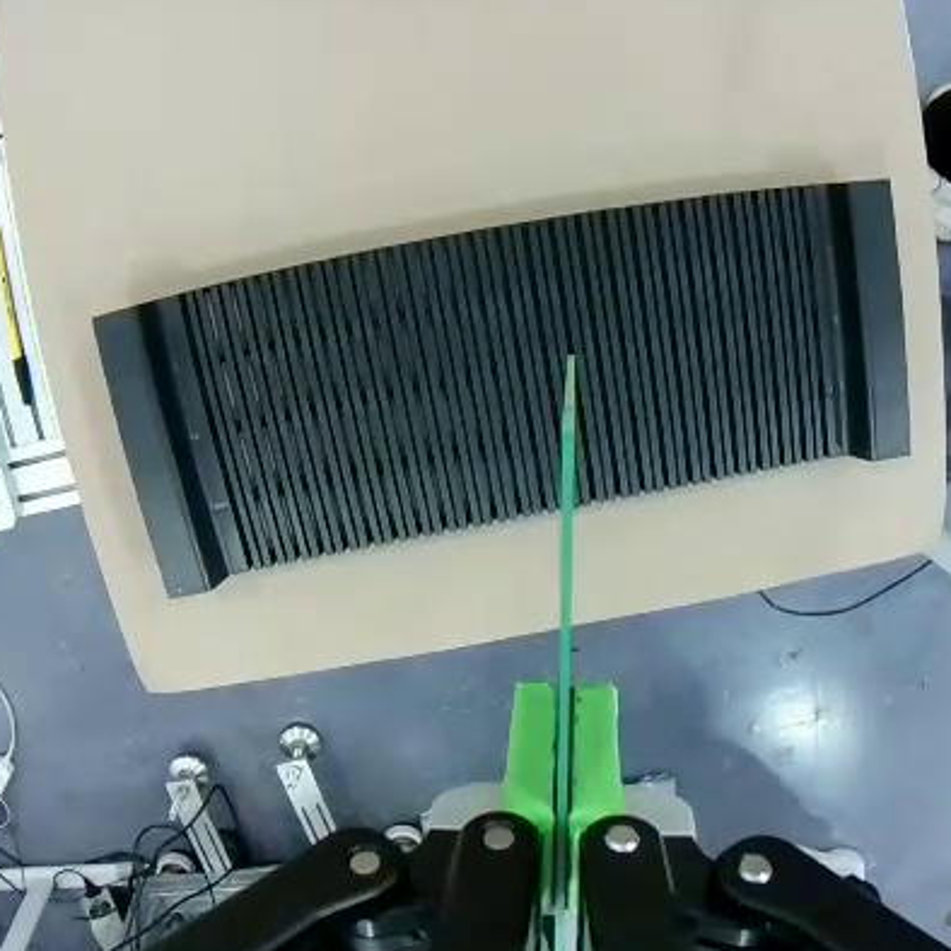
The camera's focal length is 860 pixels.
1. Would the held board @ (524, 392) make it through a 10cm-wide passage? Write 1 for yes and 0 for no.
0
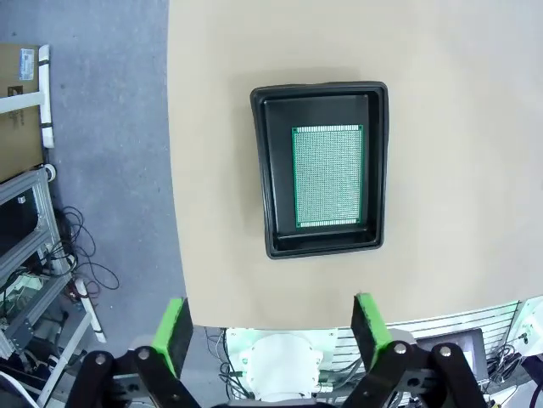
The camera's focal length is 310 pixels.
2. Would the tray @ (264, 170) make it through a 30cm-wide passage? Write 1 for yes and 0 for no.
1
